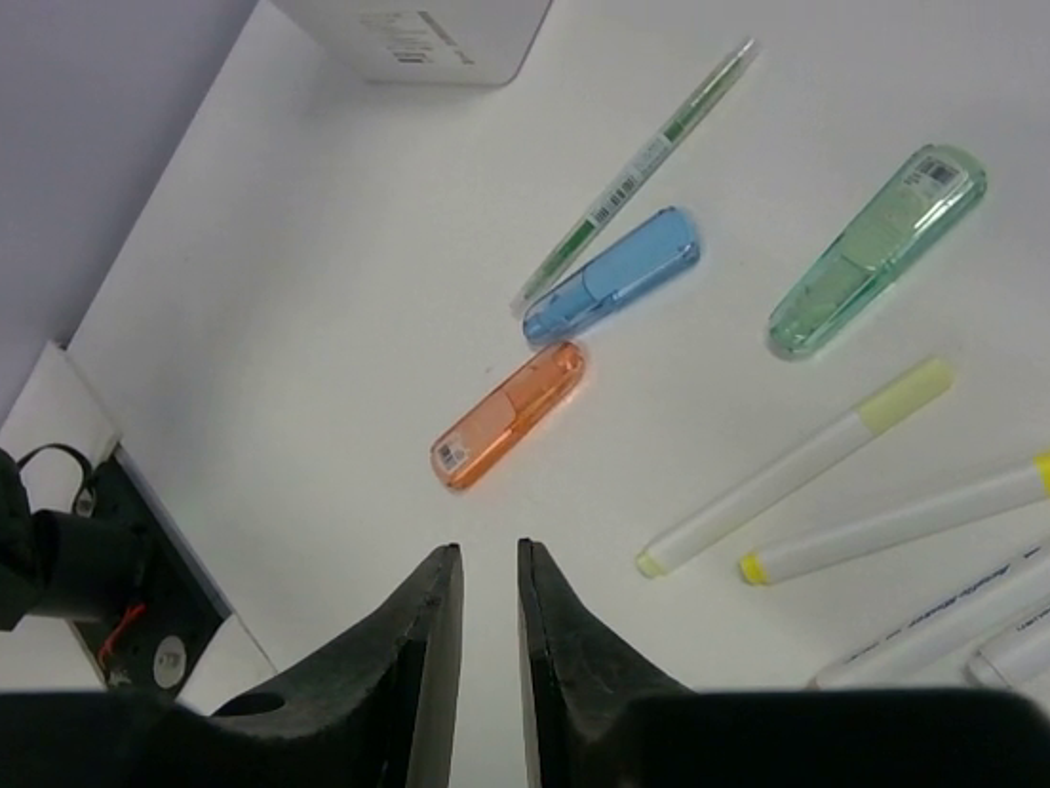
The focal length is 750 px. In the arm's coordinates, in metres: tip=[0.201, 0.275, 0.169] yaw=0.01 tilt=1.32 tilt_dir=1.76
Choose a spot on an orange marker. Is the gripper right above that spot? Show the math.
Orange marker: pixel (518, 404)
Spot straight below the gripper: (737, 648)
Error right in the picture ≈ -0.078 m
Error up in the picture ≈ 0.109 m
Picture right, in the arm's axes = (cos(yaw), sin(yaw)) = (cos(0.01), sin(0.01)) = (1.000, 0.010)
Picture up, in the arm's axes = (-sin(yaw), cos(yaw)) = (-0.010, 1.000)
Move = error right × picture right + error up × picture up = -0.078 × (1.000, 0.010) + 0.109 × (-0.010, 1.000) = (-0.079, 0.108) m
New position = tip + move = (0.201, 0.275) + (-0.079, 0.108) = (0.122, 0.383) m
Distance to move = √((-0.079)² + 0.108²) = 0.134 m
Lined up (within 0.02 m)? 0.134 ≥ 0.02, so no
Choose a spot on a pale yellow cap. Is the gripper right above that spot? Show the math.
Pale yellow cap: pixel (750, 566)
Spot straight below the gripper: (737, 648)
Error right in the picture ≈ 0.011 m
Error up in the picture ≈ 0.026 m
Picture right, in the arm's axes = (cos(yaw), sin(yaw)) = (cos(0.01), sin(0.01)) = (1.000, 0.010)
Picture up, in the arm's axes = (-sin(yaw), cos(yaw)) = (-0.010, 1.000)
Move = error right × picture right + error up × picture up = 0.011 × (1.000, 0.010) + 0.026 × (-0.010, 1.000) = (0.011, 0.026) m
New position = tip + move = (0.201, 0.275) + (0.011, 0.026) = (0.212, 0.301) m
Distance to move = √(0.011² + 0.026²) = 0.028 m
Lined up (within 0.02 m)? 0.028 ≥ 0.02, so no
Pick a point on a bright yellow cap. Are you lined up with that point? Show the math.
Bright yellow cap: pixel (923, 381)
Spot straight below the gripper: (737, 648)
Error right in the picture ≈ 0.075 m
Error up in the picture ≈ 0.077 m
Picture right, in the arm's axes = (cos(yaw), sin(yaw)) = (cos(0.01), sin(0.01)) = (1.000, 0.010)
Picture up, in the arm's axes = (-sin(yaw), cos(yaw)) = (-0.010, 1.000)
Move = error right × picture right + error up × picture up = 0.075 × (1.000, 0.010) + 0.077 × (-0.010, 1.000) = (0.074, 0.078) m
New position = tip + move = (0.201, 0.275) + (0.074, 0.078) = (0.275, 0.353) m
Distance to move = √(0.074² + 0.078²) = 0.108 m
Lined up (within 0.02 m)? 0.108 ≥ 0.02, so no
